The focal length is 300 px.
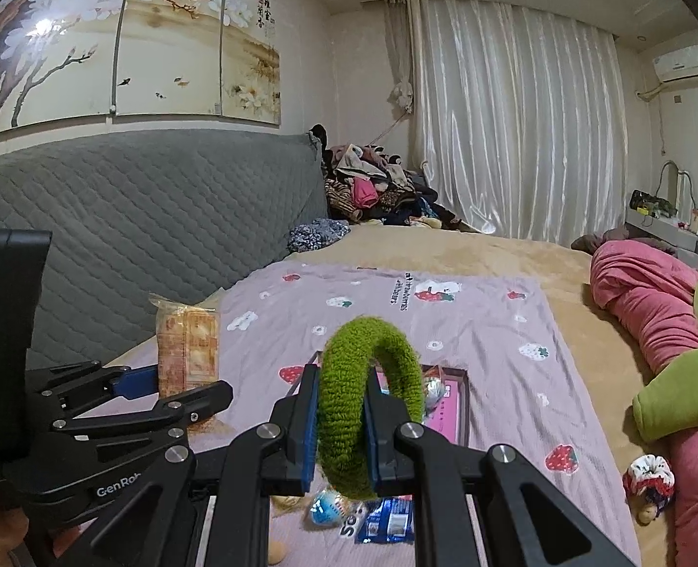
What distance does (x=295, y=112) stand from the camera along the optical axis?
1.885 m

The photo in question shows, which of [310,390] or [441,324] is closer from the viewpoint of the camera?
[310,390]

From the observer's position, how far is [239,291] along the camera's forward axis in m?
0.904

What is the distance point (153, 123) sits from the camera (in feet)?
2.831

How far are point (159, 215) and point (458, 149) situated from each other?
2.320 meters

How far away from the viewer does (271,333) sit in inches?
28.02

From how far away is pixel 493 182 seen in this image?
2266mm

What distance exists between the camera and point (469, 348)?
2.021 ft

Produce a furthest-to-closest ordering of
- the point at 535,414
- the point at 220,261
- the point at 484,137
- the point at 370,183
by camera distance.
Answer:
the point at 484,137
the point at 370,183
the point at 220,261
the point at 535,414

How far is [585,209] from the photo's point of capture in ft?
7.004

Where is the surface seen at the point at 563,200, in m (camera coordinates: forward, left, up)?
(2.172, -1.964, 0.781)

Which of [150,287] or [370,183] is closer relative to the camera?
[150,287]

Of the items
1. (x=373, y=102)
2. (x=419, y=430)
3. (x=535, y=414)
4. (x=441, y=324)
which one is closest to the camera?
(x=419, y=430)

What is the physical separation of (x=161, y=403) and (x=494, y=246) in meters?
1.523

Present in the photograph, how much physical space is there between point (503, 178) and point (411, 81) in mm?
1200

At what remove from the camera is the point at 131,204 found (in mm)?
659

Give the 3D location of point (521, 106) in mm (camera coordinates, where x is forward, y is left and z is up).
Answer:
(1972, -1503, 1553)

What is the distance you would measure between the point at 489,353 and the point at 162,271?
0.893 m

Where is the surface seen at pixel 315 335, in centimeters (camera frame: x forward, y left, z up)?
(69.6, 7.8, -12.3)

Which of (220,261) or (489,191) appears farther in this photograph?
(489,191)

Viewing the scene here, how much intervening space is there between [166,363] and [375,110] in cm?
288.2

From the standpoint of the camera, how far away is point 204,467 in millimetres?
60

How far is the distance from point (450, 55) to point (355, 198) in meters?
1.701
